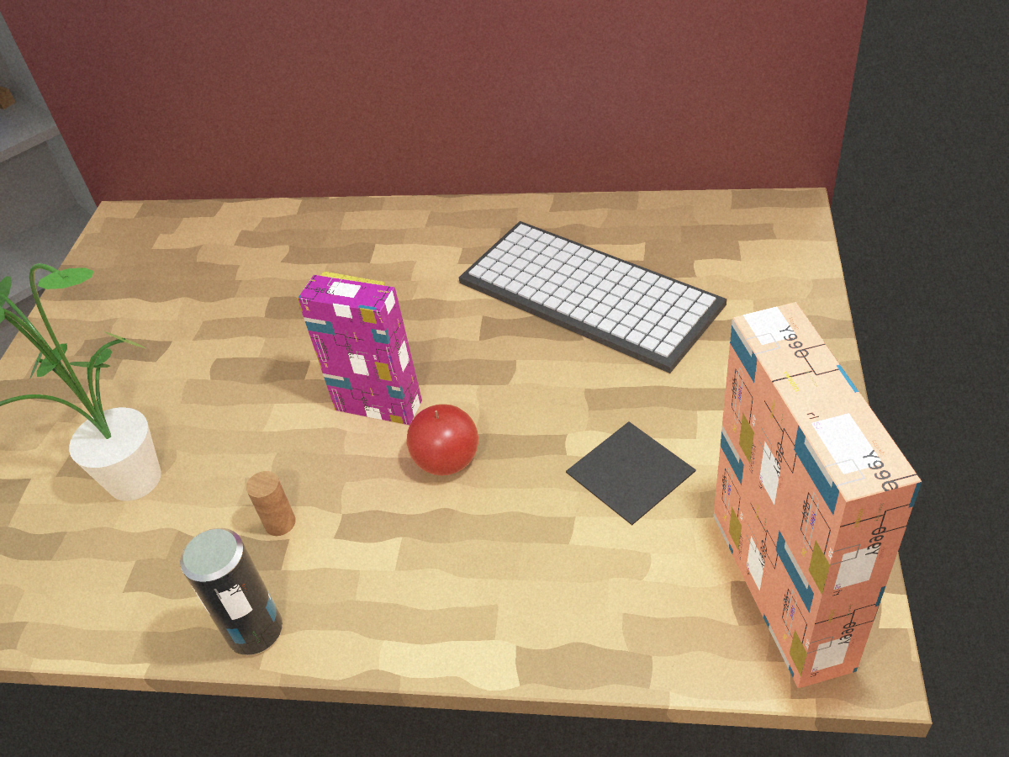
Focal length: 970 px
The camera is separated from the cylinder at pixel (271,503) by 94.5 cm.
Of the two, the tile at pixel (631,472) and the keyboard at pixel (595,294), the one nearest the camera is the tile.
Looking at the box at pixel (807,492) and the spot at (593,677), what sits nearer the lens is the box at pixel (807,492).
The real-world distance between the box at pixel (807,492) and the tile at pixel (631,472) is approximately 31.2 cm.
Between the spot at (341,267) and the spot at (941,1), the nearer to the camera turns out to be the spot at (341,267).
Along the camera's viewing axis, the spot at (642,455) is 100.3 cm out.
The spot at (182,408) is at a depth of 112.0 cm.
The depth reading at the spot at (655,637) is 86.4 cm.
